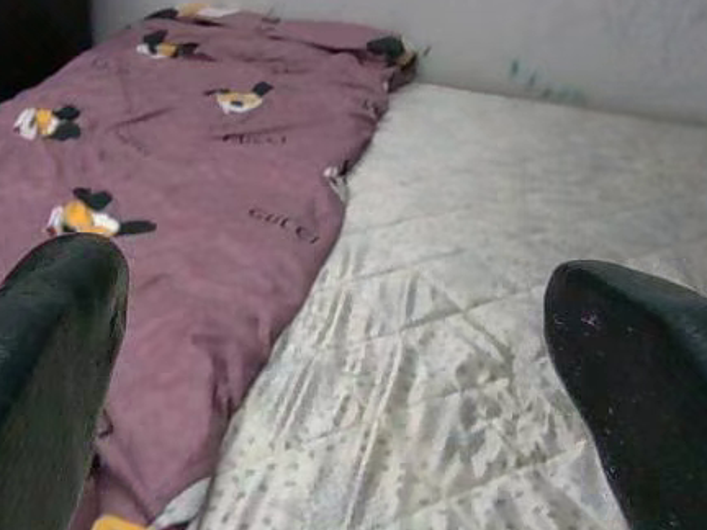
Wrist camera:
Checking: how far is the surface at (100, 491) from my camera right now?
0.464 m.
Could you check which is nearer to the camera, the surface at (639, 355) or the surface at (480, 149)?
The surface at (639, 355).
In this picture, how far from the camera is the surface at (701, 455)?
0.071 m.
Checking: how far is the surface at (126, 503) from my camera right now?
0.466 m.
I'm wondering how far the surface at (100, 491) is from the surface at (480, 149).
0.846 m.
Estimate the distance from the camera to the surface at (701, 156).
1.206 m.
